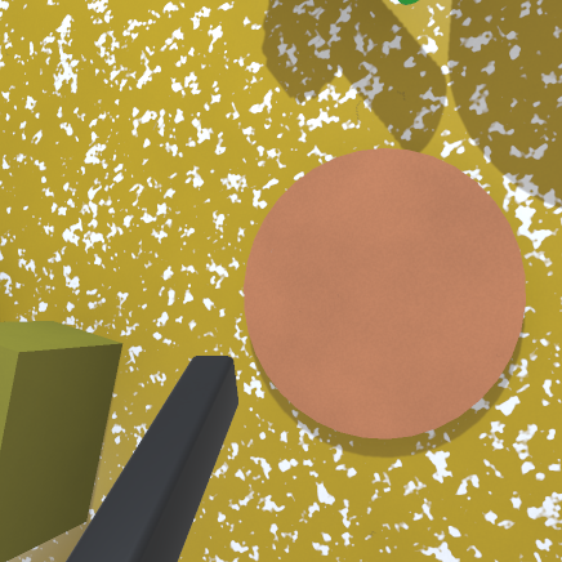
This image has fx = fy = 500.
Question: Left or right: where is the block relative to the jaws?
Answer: Left.

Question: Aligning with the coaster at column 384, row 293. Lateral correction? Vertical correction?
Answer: Left: 0.3 centimeters, up: 0.2 centimeters.

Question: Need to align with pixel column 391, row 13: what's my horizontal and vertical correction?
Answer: Left: 0.2 centimeters, up: 7.8 centimeters.

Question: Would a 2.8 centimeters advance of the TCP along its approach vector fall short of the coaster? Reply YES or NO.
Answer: YES.

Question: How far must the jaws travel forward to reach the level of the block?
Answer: 2.6 centimeters.

